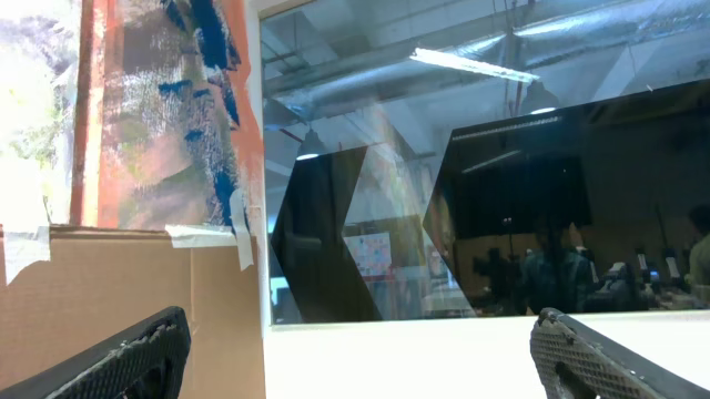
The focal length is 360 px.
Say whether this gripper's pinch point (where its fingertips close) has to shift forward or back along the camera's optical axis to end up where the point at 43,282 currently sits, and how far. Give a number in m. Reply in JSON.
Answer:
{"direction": "forward", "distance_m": 0.382}

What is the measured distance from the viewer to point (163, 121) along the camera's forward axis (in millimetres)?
712

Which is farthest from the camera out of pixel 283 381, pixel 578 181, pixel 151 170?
pixel 283 381

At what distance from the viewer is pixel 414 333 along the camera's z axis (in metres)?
0.783

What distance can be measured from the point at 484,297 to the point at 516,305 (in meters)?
0.064

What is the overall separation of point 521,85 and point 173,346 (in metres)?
0.859

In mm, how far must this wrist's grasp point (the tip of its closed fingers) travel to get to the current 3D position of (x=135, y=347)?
50

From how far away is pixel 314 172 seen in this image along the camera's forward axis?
0.949 metres

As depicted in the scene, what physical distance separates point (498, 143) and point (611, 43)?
0.977ft

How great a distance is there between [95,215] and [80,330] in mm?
171

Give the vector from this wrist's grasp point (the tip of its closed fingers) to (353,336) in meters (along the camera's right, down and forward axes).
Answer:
(-0.008, 0.281, 0.734)

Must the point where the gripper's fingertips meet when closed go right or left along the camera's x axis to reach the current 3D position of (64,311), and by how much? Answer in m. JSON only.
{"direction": "left", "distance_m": 0.404}

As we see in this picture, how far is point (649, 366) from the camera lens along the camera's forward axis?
0.208ft

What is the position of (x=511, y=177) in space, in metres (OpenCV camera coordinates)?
(0.333, -0.048, 0.775)

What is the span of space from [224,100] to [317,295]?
0.539m

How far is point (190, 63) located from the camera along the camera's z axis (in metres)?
0.803

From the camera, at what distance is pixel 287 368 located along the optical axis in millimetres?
868

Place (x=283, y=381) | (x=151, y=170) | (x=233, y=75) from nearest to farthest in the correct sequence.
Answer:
1. (x=151, y=170)
2. (x=283, y=381)
3. (x=233, y=75)

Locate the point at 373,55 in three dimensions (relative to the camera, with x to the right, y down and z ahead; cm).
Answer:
(4.1, -37.3, 93.2)

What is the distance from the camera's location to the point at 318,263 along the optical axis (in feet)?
3.000

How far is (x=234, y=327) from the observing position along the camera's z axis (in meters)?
0.800

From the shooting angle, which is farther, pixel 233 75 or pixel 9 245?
pixel 233 75

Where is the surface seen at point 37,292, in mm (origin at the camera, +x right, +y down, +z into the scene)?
(-421, 121, 469)

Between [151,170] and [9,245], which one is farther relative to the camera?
[151,170]

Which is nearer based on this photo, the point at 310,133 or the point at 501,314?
the point at 501,314

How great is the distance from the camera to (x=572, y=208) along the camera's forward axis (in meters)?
0.727

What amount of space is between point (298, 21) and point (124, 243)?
76.2 centimetres
